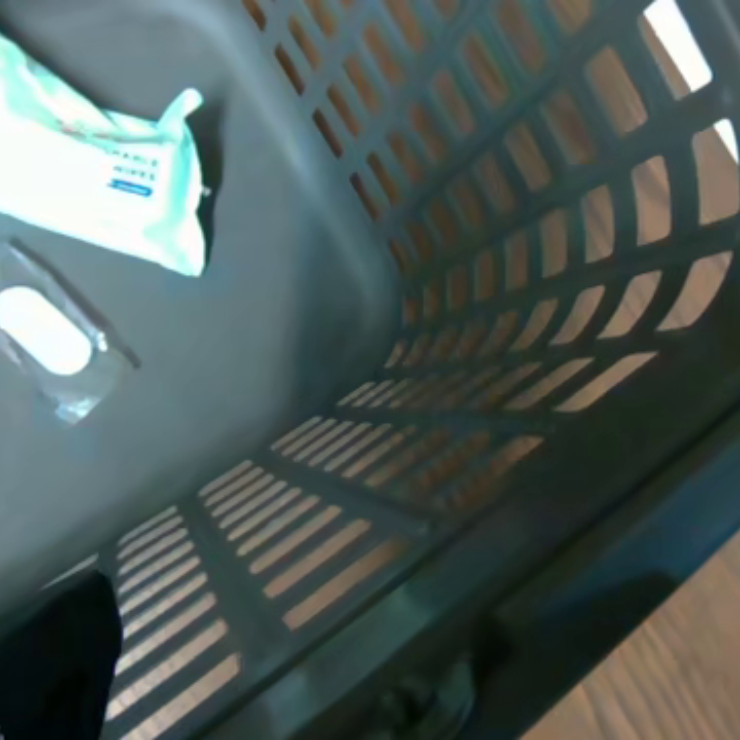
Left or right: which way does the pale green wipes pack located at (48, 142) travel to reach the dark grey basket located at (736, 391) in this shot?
right
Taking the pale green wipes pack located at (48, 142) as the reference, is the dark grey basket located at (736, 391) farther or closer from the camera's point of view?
closer
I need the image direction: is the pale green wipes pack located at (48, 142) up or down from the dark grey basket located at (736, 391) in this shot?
up
